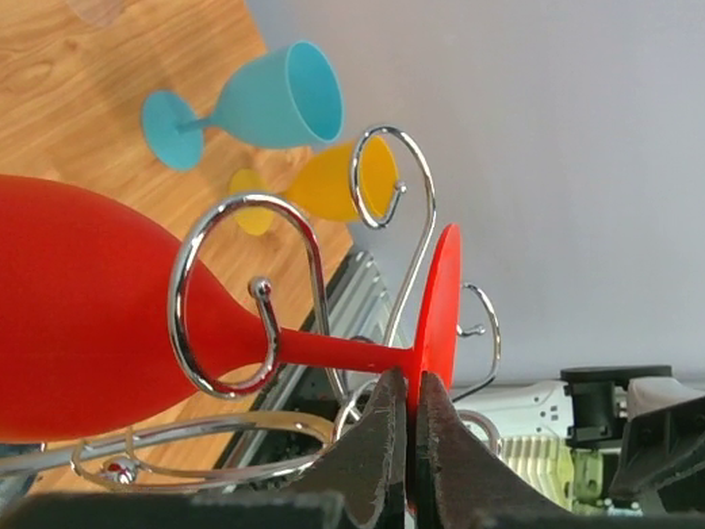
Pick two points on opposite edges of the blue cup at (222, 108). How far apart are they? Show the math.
Actual size ≈ 18.6 cm
Opposite edges: (142, 123), (340, 87)
Apparent size = sqrt((340 - 142)^2 + (123 - 87)^2) = 201 px
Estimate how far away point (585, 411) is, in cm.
67.1
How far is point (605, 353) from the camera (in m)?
0.909
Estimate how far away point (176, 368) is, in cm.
15.4
